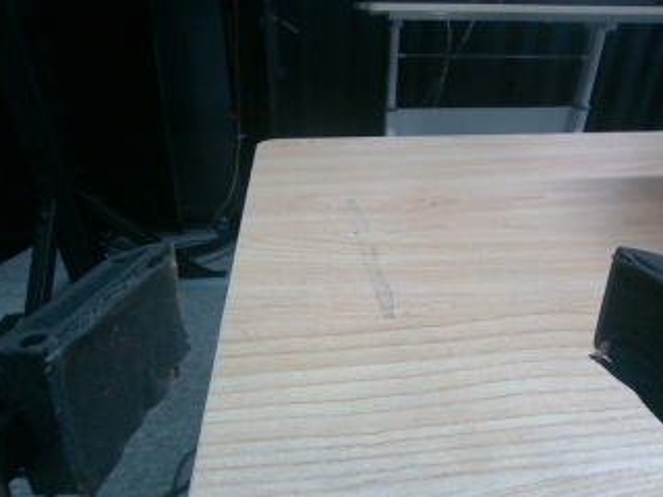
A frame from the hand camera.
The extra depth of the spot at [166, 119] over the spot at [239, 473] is 113.4 centimetres.
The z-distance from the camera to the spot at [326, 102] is 141.2 centimetres.
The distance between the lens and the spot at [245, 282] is 26.8 centimetres.
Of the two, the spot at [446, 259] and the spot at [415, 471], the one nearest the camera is the spot at [415, 471].
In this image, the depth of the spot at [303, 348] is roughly 22.0 centimetres.
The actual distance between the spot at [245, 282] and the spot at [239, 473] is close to 12.3 centimetres.
